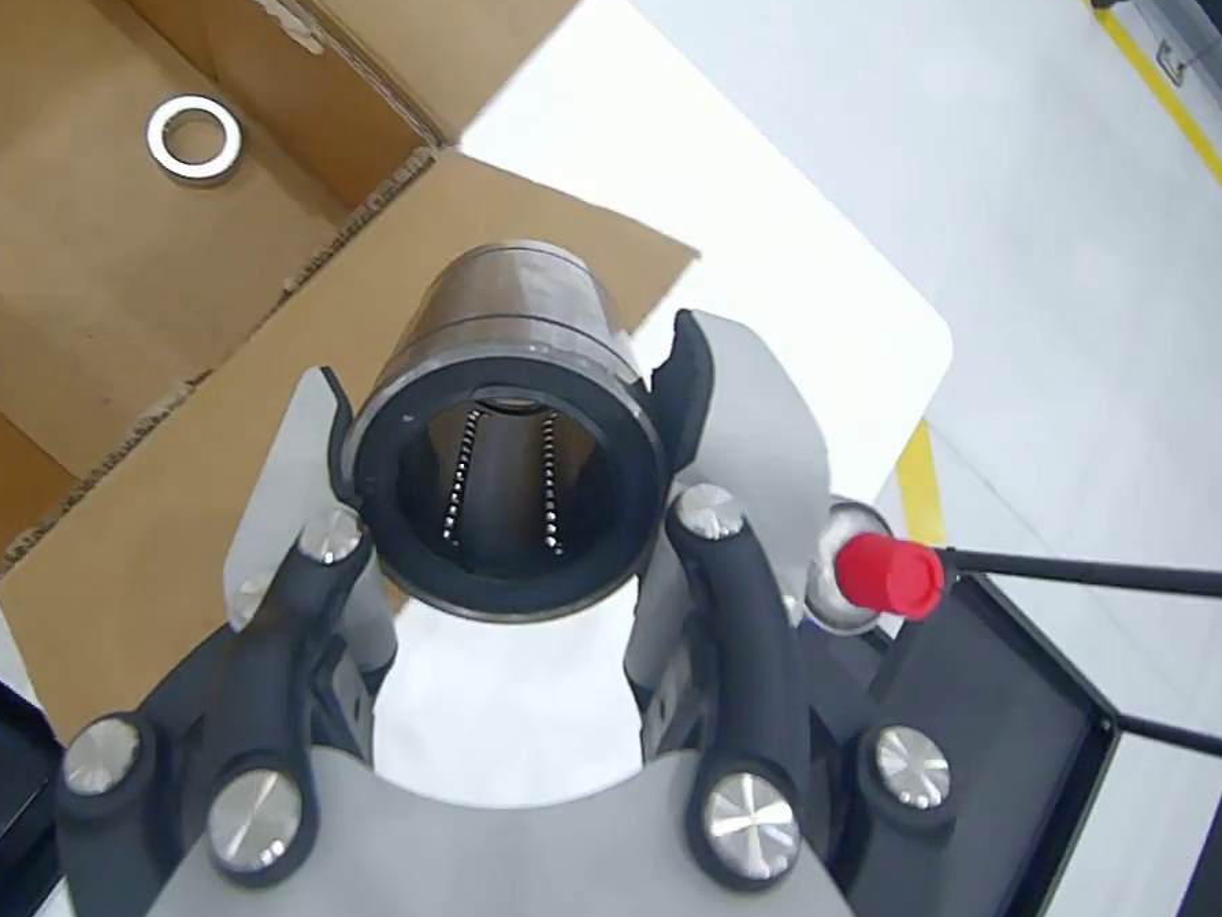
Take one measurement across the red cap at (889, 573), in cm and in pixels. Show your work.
True size ≈ 3.2 cm
Edge pixels: (881, 612), (897, 538)
Size in the image = sqrt((897 - 881)^2 + (612 - 538)^2) = 76 px
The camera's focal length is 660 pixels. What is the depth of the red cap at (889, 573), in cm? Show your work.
Depth = focal length * true size / size in the image = 660 * 3.2 / 76 = 27.8 cm
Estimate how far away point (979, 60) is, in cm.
155.2
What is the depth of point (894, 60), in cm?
145.7
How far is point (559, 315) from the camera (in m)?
0.105
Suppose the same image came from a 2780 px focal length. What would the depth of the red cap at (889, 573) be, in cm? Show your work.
Depth = focal length * true size / size in the image = 2780 * 3.2 / 76 = 117.1 cm
